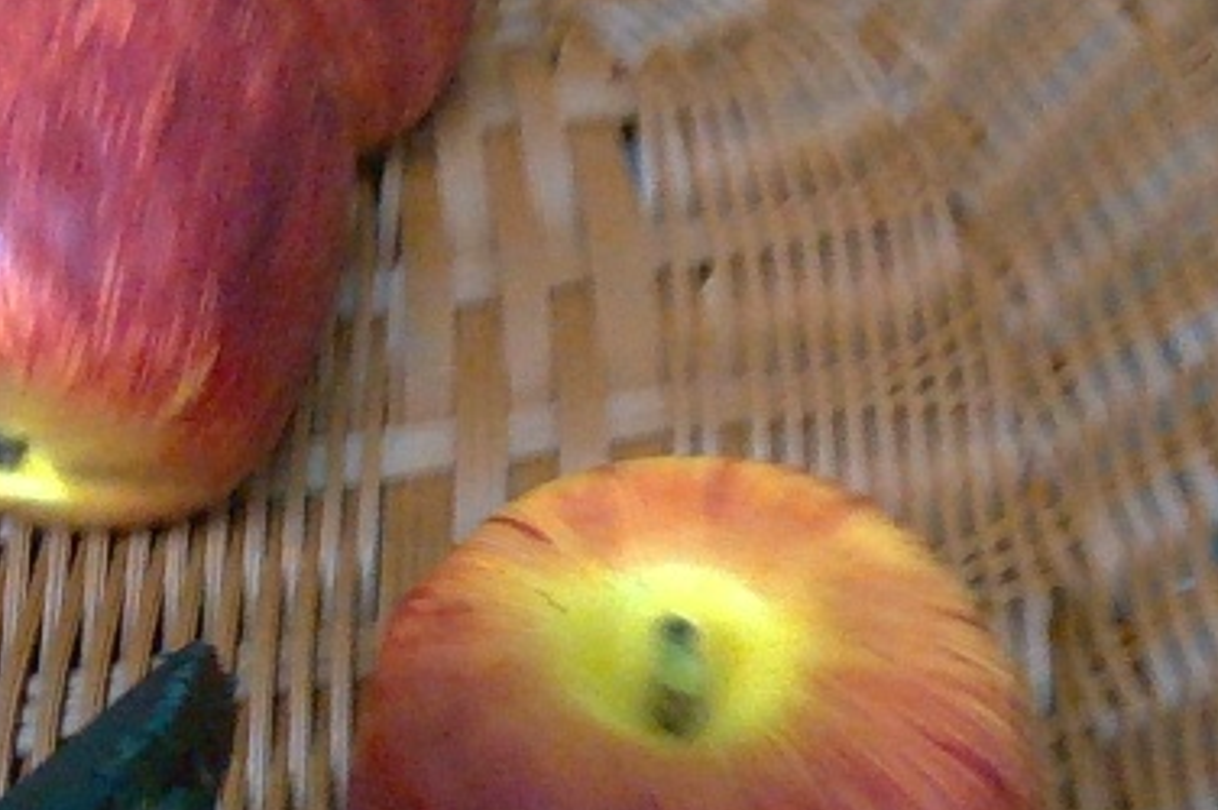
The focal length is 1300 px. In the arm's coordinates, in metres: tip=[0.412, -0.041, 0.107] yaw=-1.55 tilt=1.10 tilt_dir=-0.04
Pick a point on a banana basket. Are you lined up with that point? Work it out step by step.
Banana basket: at (911, 137)
Going straight down, the gripper lands at: (699, 707)
Error right in the picture ≈ 0.054 m
Error up in the picture ≈ 0.130 m
Picture right, in the arm's axes = (cos(yaw), sin(yaw)) = (cos(-1.55), sin(-1.55)) = (0.021, -1.000)
Picture up, in the arm's axes = (-sin(yaw), cos(yaw)) = (1.000, 0.021)
Move = error right · picture right + error up · picture up = 0.054 · (0.021, -1.000) + 0.130 · (1.000, 0.021) = (0.131, -0.051) m
New position = tip + move = (0.412, -0.041) + (0.131, -0.051) = (0.543, -0.092) m
Length of the move = √(0.131² + (-0.051)²) = 0.141 m
Lined up (within 0.02 m)? 0.141 ≥ 0.02, so no
